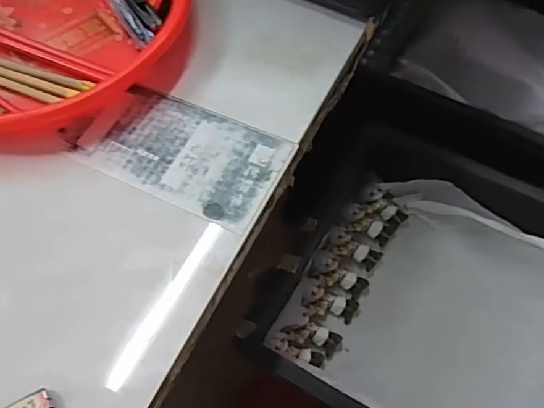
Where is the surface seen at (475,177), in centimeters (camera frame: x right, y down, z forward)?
(21.9, -2.6, 60.3)

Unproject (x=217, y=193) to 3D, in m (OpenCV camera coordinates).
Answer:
(-0.037, -0.007, 0.312)

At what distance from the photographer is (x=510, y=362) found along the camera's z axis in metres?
0.547

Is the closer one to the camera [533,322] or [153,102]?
[153,102]

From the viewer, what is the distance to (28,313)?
0.260 metres

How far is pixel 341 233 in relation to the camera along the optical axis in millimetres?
583

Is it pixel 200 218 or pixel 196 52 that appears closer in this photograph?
pixel 200 218

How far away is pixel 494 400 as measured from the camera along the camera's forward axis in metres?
0.530

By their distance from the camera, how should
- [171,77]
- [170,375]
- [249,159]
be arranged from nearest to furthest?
[170,375]
[249,159]
[171,77]

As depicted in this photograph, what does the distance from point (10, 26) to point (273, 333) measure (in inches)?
14.85

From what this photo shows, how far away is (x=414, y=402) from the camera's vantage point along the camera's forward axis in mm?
527

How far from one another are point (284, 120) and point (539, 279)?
37.0 cm

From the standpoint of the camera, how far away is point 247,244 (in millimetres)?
305

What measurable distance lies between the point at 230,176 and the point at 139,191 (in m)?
0.060

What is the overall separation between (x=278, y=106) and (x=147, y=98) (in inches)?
3.72

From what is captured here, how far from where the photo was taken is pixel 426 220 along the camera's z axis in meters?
0.619

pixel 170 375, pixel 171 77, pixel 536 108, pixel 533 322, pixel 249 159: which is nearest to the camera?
pixel 170 375

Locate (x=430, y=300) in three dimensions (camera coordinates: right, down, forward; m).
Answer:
(0.169, 0.110, 0.577)

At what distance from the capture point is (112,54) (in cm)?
36.5

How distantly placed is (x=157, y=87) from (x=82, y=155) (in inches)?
3.06

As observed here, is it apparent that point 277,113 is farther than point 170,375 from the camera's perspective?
Yes

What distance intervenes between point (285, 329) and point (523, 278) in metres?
0.259

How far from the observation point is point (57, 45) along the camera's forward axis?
14.21 inches
